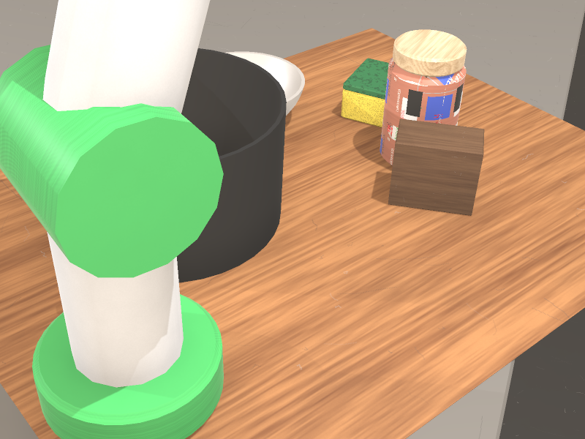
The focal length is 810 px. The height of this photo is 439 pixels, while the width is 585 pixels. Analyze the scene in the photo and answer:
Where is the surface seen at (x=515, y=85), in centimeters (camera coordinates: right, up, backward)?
(21.7, 13.0, -79.0)

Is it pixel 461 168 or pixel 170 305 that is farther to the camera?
pixel 461 168

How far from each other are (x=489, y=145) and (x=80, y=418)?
0.432 metres

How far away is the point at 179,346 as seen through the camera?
0.447 metres

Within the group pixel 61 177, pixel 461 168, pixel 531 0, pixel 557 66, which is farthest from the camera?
pixel 531 0

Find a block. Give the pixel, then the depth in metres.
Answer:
(436, 167), 0.598 metres

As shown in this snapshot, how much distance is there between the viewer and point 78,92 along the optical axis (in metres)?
0.337

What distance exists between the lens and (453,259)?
22.71 inches

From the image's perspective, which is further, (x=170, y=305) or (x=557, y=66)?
(x=557, y=66)

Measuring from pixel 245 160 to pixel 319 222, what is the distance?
112 mm

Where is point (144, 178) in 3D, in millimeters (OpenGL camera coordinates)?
(-63, 18, -345)

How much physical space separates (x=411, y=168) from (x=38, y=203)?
0.328m

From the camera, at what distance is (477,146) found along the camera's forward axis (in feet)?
1.939

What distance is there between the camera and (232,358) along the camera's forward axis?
497 mm

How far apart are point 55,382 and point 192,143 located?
0.168 m

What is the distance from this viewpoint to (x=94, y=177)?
33.0 cm

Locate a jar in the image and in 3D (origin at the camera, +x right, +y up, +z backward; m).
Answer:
[423,83], at (0.098, 0.103, -0.608)

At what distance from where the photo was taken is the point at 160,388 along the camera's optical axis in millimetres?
431

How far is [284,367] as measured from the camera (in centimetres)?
49.1
